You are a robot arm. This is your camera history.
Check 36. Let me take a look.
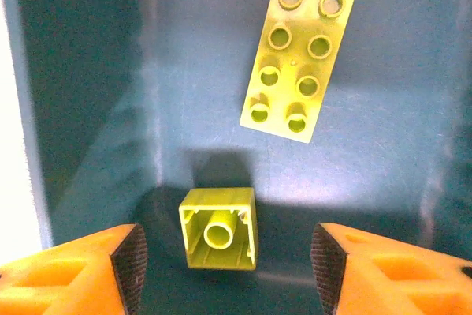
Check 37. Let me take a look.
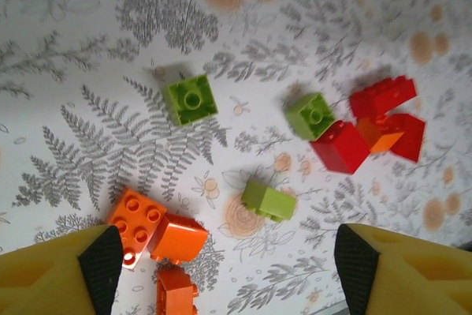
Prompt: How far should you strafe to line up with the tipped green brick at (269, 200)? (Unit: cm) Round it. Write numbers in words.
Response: Three centimetres right.

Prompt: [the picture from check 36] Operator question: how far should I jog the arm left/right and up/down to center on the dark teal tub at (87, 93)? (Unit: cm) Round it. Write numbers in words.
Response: Five centimetres left, three centimetres up.

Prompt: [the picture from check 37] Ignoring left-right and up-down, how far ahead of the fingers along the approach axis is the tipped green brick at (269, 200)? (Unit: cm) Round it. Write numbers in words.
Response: Twelve centimetres.

